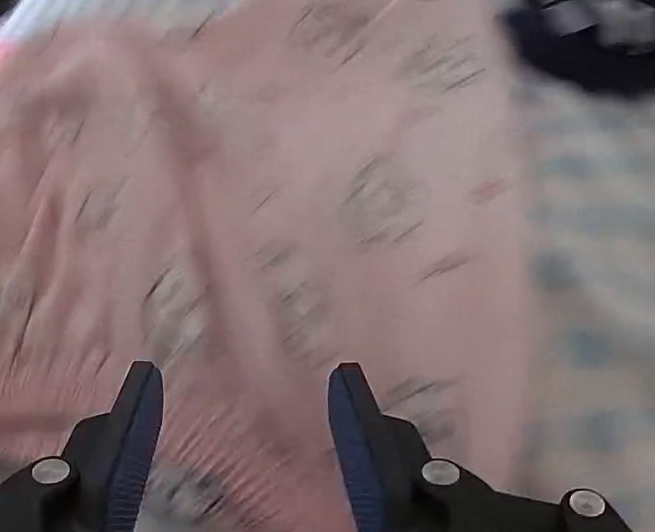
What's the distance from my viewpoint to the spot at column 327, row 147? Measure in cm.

Estimated at 23.0 centimeters.

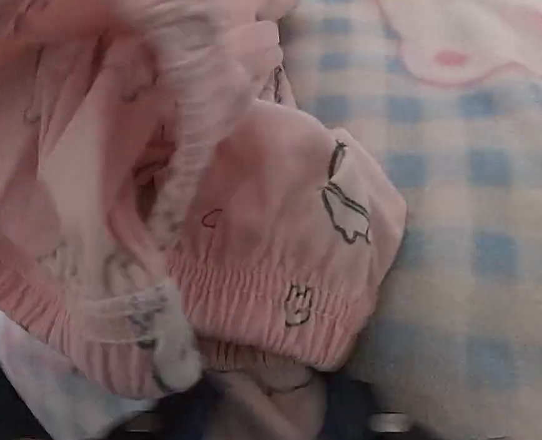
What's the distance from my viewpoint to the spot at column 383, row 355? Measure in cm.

Estimated at 9.6 centimeters.

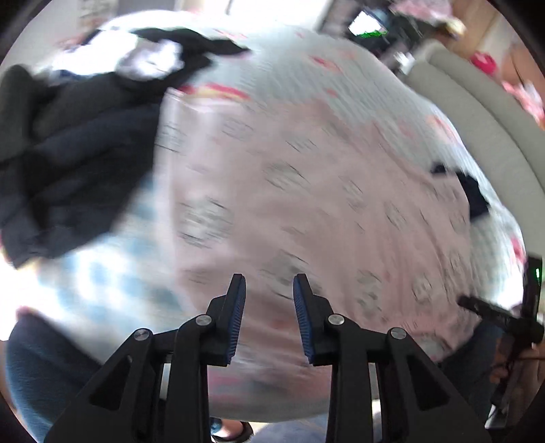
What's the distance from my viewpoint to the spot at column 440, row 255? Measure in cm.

Estimated at 22.3 centimeters.

